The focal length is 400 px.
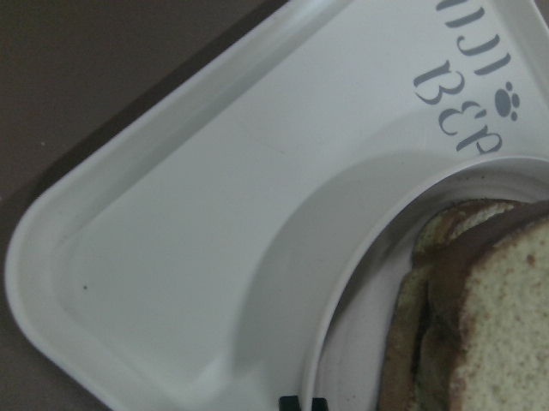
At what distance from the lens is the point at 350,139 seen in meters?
0.18

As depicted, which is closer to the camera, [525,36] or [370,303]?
[370,303]

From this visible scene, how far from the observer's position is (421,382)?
14.8 centimetres

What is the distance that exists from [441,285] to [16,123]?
15.8 centimetres

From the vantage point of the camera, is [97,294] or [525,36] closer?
[97,294]

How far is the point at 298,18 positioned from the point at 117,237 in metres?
0.12

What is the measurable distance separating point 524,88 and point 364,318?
163 millimetres

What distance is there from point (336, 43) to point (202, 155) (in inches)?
3.16

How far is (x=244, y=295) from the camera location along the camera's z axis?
0.528 ft

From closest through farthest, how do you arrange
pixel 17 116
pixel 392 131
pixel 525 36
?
pixel 17 116
pixel 392 131
pixel 525 36

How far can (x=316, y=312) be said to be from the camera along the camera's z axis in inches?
6.80

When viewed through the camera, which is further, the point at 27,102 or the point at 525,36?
the point at 525,36

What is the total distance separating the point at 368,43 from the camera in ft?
0.60

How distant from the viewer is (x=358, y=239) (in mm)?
181

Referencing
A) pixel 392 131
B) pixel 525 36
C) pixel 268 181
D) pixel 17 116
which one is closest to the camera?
pixel 17 116

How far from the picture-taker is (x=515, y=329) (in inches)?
5.56

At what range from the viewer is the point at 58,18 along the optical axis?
0.454 feet

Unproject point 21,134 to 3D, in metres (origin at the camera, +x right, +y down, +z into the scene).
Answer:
(-0.084, -0.024, 0.132)

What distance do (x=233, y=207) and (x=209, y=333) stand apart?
50mm

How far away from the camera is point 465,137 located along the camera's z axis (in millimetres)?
206

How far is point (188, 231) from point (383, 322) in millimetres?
90

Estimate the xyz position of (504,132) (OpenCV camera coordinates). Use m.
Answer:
(0.125, -0.041, 0.216)

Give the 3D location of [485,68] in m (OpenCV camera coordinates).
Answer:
(0.112, -0.074, 0.211)
